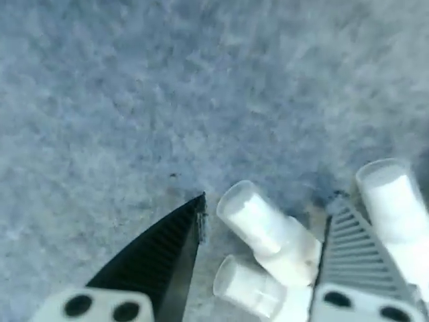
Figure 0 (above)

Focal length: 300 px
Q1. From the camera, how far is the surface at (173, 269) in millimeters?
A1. 92 millimetres.

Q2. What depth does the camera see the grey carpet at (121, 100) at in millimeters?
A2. 107 millimetres.

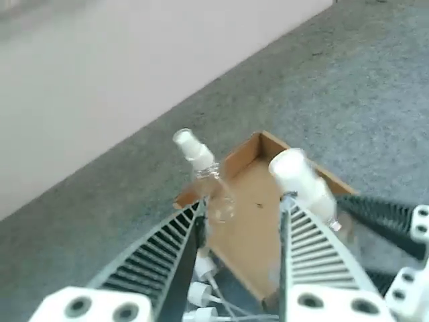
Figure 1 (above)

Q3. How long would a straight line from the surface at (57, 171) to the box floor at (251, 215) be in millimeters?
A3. 315 millimetres.

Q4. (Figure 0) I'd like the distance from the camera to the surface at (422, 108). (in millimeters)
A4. 103 millimetres.

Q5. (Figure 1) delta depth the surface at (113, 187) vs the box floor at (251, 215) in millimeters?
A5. 79 millimetres.

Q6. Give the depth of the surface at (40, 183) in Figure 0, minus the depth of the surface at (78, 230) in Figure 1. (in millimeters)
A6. -300 millimetres.

